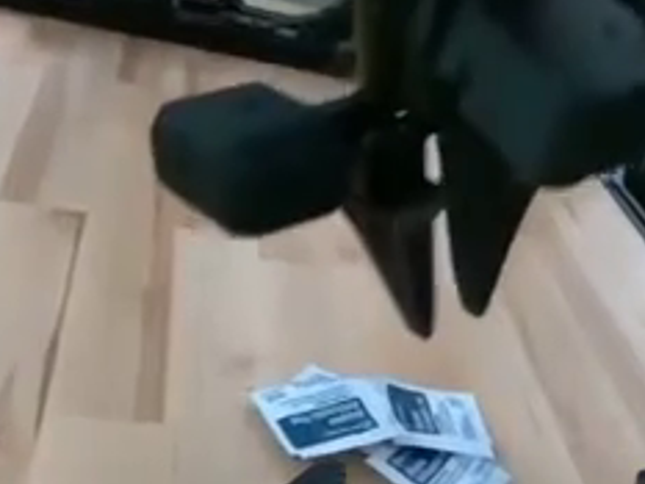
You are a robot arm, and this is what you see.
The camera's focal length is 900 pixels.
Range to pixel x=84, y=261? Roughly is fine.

46 centimeters.

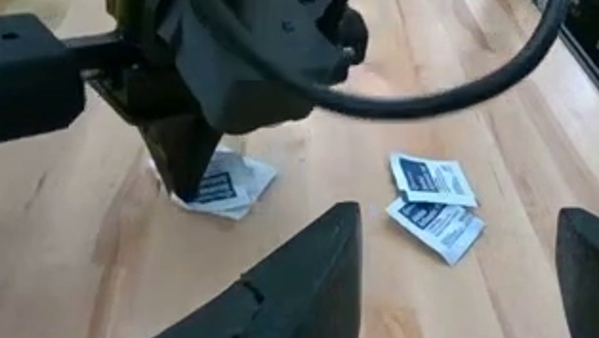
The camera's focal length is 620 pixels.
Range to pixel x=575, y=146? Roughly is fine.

48 centimeters.

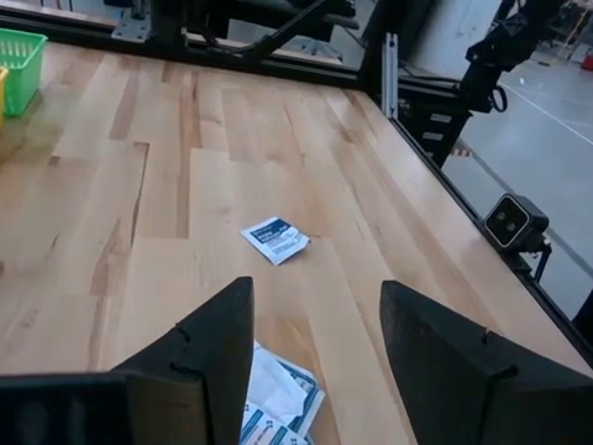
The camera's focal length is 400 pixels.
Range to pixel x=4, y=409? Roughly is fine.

3 centimeters.

